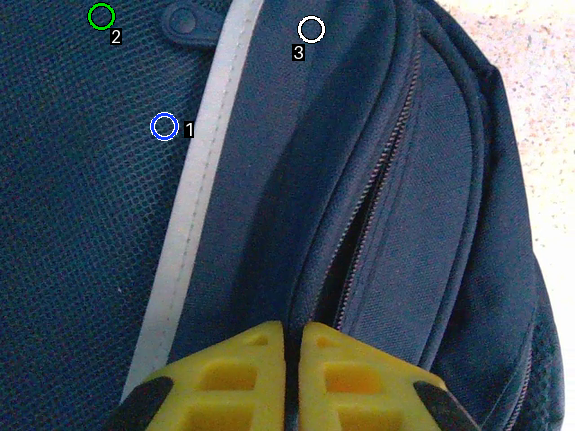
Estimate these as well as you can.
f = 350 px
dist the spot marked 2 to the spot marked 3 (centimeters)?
6.4 cm.

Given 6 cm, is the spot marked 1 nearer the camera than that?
No.

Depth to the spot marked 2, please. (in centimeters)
10.2 cm.

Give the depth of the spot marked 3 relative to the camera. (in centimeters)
11.3 cm.

